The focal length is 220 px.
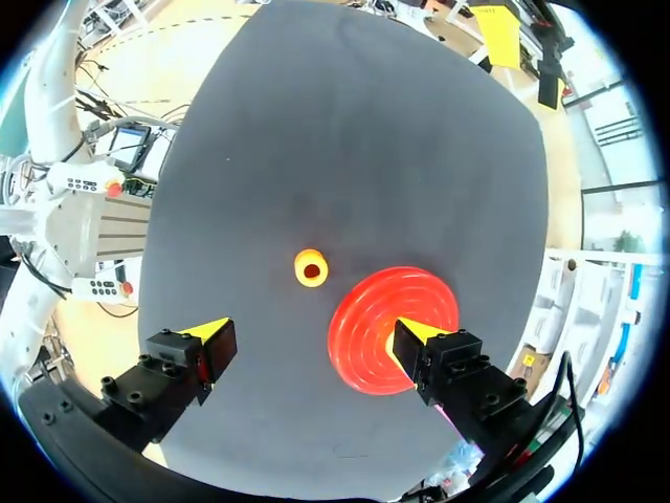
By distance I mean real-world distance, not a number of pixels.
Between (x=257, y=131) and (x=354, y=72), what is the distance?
155 mm

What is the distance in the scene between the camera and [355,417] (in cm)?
24.7

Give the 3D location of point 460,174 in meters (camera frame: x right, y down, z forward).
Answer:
(0.183, -0.094, 0.244)

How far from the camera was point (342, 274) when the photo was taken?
0.238 metres

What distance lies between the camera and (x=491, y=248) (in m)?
0.251

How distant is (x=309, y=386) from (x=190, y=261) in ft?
0.695

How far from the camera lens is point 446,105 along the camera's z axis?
0.238 m

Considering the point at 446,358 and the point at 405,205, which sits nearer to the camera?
the point at 446,358

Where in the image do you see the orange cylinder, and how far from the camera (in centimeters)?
(309, 267), 18.8 centimeters

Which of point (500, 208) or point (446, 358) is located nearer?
point (446, 358)

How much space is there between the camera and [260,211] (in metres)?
0.230

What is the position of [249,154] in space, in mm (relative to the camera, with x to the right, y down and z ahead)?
(-83, -103, 227)

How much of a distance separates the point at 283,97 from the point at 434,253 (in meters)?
0.266

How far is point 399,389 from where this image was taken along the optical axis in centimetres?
22.7

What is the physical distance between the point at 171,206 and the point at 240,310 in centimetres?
15.2

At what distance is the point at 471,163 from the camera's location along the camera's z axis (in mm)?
244

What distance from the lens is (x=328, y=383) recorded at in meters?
0.241

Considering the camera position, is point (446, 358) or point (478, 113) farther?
point (478, 113)
